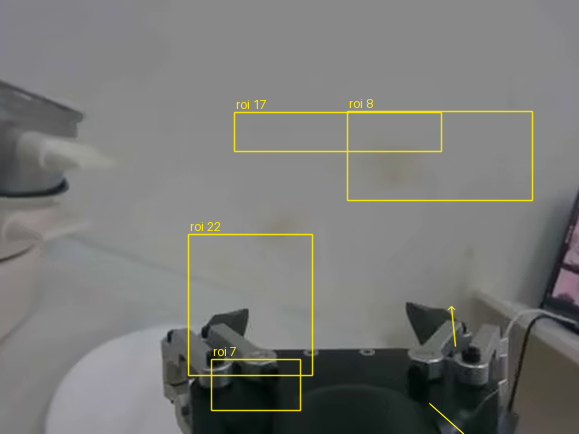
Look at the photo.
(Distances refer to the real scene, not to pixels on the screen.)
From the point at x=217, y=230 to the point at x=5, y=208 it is 0.409 metres.
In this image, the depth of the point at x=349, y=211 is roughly 0.704 metres.
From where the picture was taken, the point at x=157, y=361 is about 0.393 metres away.
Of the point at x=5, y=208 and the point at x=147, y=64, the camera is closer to the point at x=5, y=208.
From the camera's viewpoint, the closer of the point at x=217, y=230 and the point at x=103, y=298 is the point at x=103, y=298.
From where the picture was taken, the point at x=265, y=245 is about 0.701 metres away.
